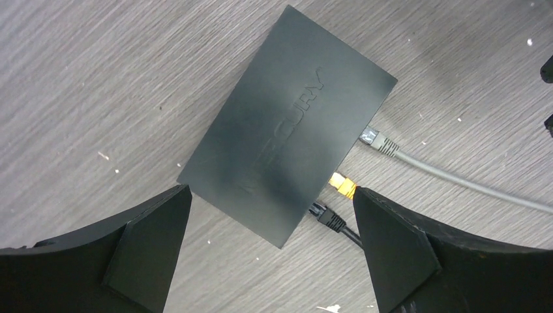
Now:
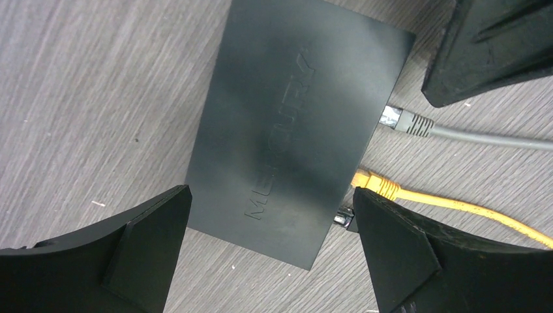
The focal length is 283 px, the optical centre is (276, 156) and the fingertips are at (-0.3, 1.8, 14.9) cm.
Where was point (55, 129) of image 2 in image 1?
[91, 81]
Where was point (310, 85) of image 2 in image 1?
[316, 96]
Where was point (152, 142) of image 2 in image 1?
[174, 113]
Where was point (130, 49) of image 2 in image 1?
[182, 36]
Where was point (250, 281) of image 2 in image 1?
[220, 258]
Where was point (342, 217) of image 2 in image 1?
[316, 208]
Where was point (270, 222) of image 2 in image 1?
[258, 199]
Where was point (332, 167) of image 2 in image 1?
[315, 169]
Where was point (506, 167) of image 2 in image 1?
[444, 198]
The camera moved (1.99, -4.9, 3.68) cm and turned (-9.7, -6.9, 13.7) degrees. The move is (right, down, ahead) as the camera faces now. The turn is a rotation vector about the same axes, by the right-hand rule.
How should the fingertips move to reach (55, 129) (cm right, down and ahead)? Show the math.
Match in image 1: (91, 81)
Lens distortion: small
Without the rotation = (91, 81) rotated by (9.7, 6.9, -13.7) degrees = (112, 77)
Disparity in x = 112 - 55 = 57 px
Pixels from centre = 112 - 276 = -164 px
Depth = (focal length * move right - pixels from centre * move ahead) / disparity = (283 * 1.99 - (-164) * 3.68) / 57 = (563.17 - (-603.52)) / 57 = 1166.69 / 57 = 20.5 cm
Right of the camera ~ -16.2 cm
Down from the camera ~ -2.0 cm
From the fingertips = (right, down, depth) - fingertips = (-16.2, -2.0, 20.5) - (-0.3, 1.8, 14.9) = (-15.9, -3.8, 5.6) cm
Between the fingers? no
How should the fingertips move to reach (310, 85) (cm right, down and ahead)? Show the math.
Match in image 1: (316, 96)
Lens distortion: small
Without the rotation = (316, 96) rotated by (9.7, 6.9, -13.7) degrees = (332, 29)
Disparity in y = 29 - 85 = -56 px
Pixels from centre = 29 - 156 = -127 px
Depth = (focal length * move down - pixels from centre * move ahead) / disparity = (283 * (-4.9) - (-127) * 3.68) / (-56) = (-1386.7 - (-467.36)) / (-56) = -919.34 / (-56) = 16.4 cm
Right of the camera = (x - centre x) * depth / focal length = (310 - 276) * 16.4 / 283 = 2.0 cm
Down from the camera = (y - centre y) * depth / focal length = (85 - 156) * 16.4 / 283 = -4.1 cm
From the fingertips = (right, down, depth) - fingertips = (2.0, -4.1, 16.4) - (-0.3, 1.8, 14.9) = (2.3, -5.9, 1.5) cm
Between the fingers? no
